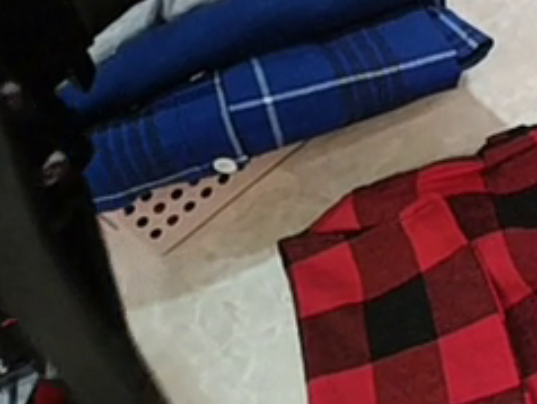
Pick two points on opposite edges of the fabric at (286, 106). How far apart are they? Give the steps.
Real size ≈ 4.9 cm
Edge pixels: (268, 54), (299, 141)
Size in pixels = √((299 − 268)² + (141 − 54)²) = 92 px
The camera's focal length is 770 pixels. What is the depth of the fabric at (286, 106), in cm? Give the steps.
Distance = focal length × real size ÷ size in pixels = 770 × 4.9 ÷ 92 = 41.0 cm
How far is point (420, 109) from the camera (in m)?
0.488
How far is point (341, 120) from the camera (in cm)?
39.6
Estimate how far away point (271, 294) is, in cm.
47.3
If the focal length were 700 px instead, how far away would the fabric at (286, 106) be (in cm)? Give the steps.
Distance = focal length × real size ÷ size in pixels = 700 × 4.9 ÷ 92 = 37.3 cm
